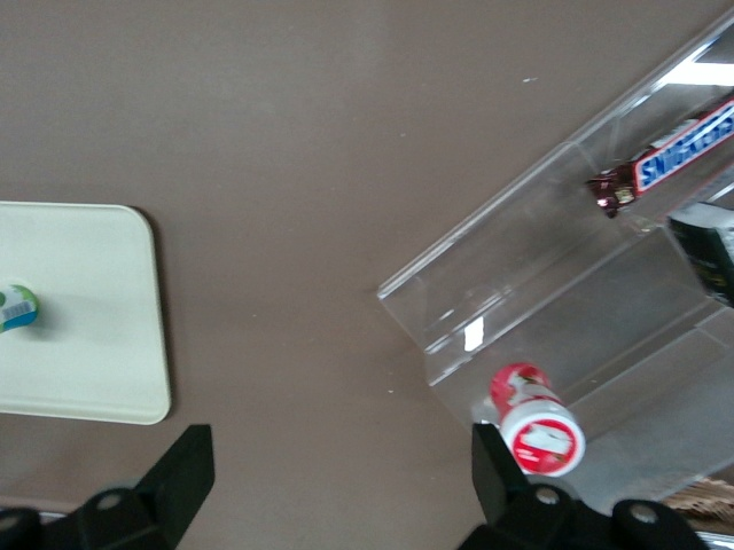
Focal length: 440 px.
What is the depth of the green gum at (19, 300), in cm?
50.3
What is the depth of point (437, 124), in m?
0.422
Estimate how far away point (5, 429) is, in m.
0.571
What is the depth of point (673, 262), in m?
0.431
